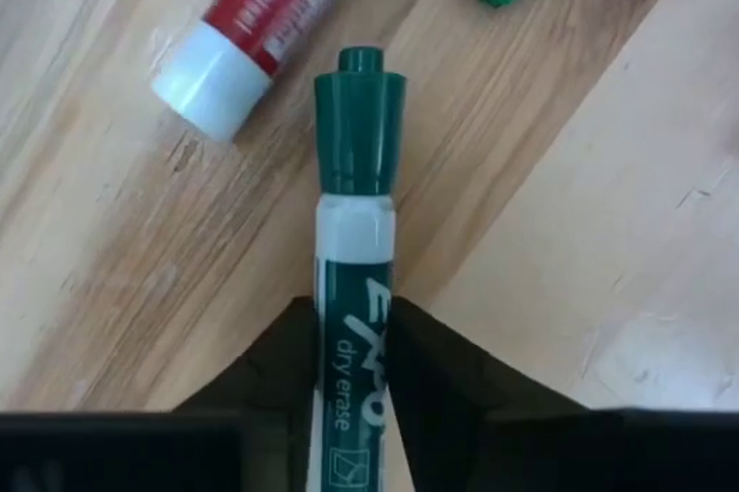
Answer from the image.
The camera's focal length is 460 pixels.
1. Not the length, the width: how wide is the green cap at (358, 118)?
1.6cm
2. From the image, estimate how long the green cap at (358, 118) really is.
2.6cm
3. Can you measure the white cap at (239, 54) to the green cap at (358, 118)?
2.5cm
